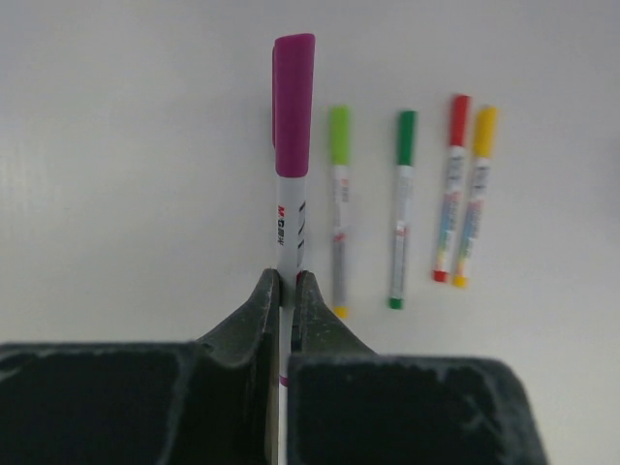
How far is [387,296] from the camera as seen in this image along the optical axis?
0.263 metres

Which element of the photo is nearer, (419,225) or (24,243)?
(24,243)

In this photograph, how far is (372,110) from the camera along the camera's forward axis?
10.48 inches

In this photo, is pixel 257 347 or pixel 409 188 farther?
pixel 409 188

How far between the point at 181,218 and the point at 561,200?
0.997ft

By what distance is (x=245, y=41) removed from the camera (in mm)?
241

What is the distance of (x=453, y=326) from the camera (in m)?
0.279

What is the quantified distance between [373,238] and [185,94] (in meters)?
0.152

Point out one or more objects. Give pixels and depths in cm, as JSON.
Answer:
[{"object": "purple pen", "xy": [289, 213], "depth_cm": 12.9}, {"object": "purple cap", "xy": [293, 107], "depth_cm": 11.2}, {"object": "tabletop", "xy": [145, 193], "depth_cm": 21.9}]

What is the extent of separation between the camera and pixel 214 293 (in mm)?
228

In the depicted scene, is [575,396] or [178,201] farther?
[575,396]

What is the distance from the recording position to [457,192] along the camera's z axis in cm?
28.2

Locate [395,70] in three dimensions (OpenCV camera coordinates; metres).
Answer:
(0.063, -0.120, 0.274)

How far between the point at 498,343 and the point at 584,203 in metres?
0.148

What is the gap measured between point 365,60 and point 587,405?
33.4 centimetres

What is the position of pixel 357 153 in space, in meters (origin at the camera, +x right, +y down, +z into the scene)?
(0.034, -0.056, 0.261)

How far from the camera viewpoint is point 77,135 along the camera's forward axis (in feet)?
0.688

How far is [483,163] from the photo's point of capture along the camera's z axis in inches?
11.46
